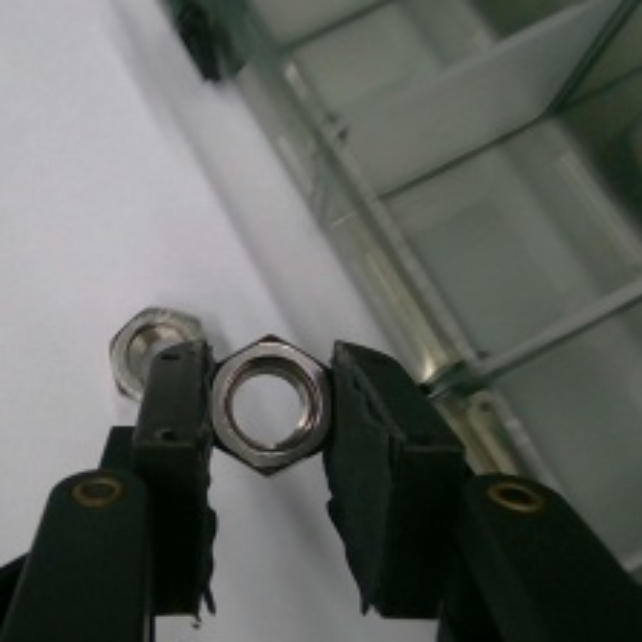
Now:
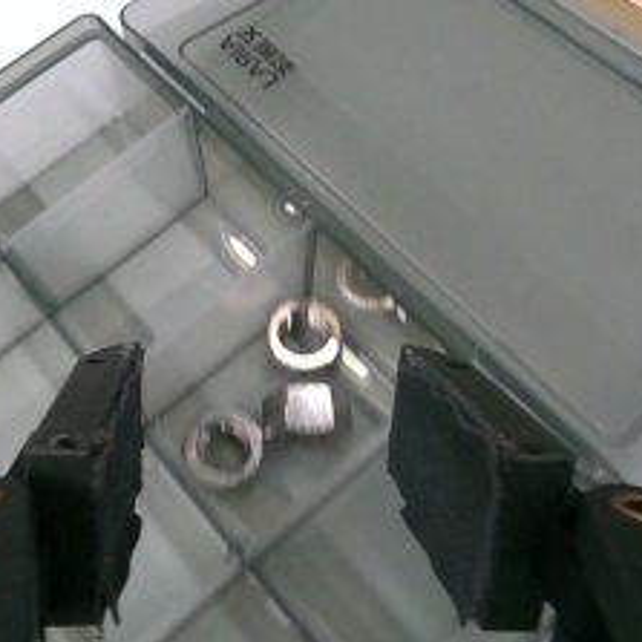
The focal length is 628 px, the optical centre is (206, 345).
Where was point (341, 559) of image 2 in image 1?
out of view
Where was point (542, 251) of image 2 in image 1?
out of view
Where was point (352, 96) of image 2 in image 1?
out of view
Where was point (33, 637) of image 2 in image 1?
on the gripper
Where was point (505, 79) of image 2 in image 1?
out of view
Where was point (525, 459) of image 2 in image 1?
on the gripper
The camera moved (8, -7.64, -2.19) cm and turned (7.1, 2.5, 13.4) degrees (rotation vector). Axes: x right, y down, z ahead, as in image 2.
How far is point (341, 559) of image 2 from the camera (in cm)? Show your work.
Same point in image 1: out of view, so can't triangulate
Depth ≈ 16.3 cm
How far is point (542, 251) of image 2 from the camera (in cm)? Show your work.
Same point in image 1: out of view, so can't triangulate
Depth ≈ 17.7 cm
